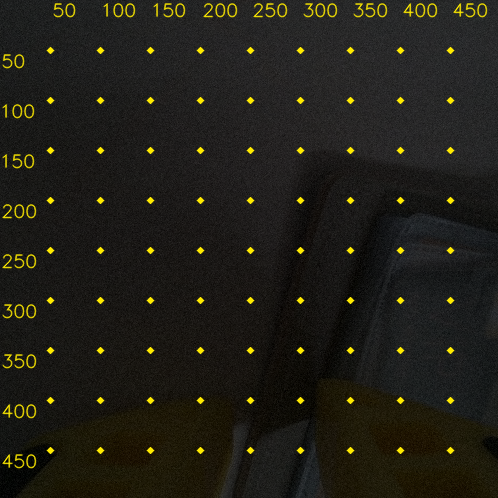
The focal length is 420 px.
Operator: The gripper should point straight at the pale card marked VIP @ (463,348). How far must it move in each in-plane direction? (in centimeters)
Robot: right: 4.6 cm, up: 0.7 cm
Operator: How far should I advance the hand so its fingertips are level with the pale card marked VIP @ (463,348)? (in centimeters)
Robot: 0.9 cm
